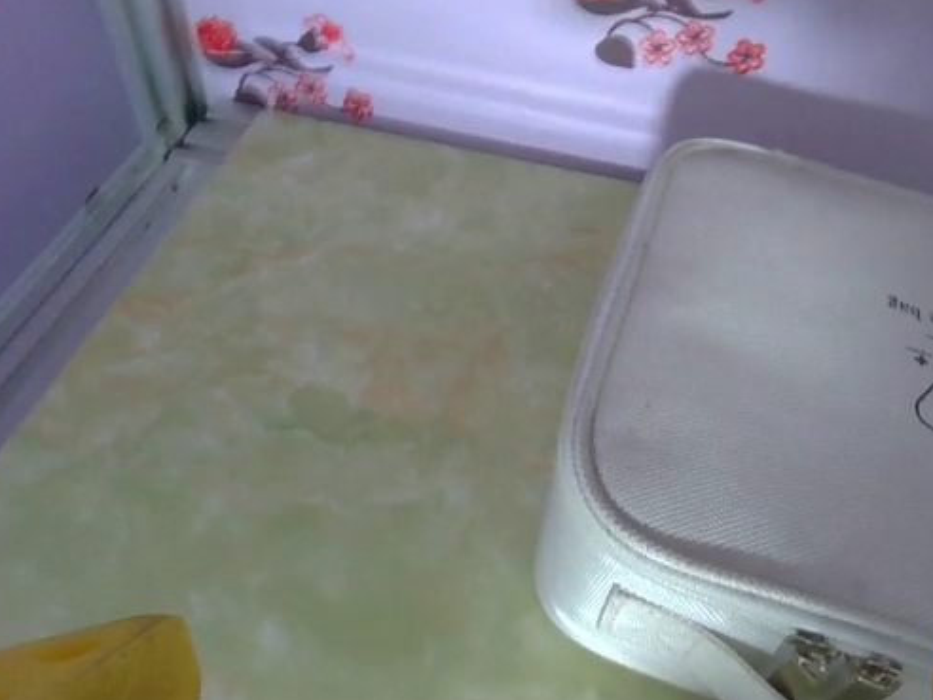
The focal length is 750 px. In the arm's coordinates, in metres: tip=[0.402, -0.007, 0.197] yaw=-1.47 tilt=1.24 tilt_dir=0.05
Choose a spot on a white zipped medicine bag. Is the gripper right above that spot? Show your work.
White zipped medicine bag: pixel (861, 433)
Spot straight below the gripper: below the image
Error right in the image ≈ 0.108 m
Error up in the image ≈ 0.109 m
Image right, in the arm's axes = (cos(yaw), sin(yaw)) = (cos(-1.47), sin(-1.47)) = (0.101, -0.995)
Image up, in the arm's axes = (-sin(yaw), cos(yaw)) = (0.995, 0.101)
Move = error right × image right + error up × image up = 0.108 × (0.101, -0.995) + 0.109 × (0.995, 0.101) = (0.119, -0.096) m
Goal = tip + move = (0.402, -0.007) + (0.119, -0.096) = (0.521, -0.103) m
Distance to move = √(0.119² + (-0.096)²) = 0.153 m
Lined up (within 0.02 m)? 0.153 ≥ 0.02, so no
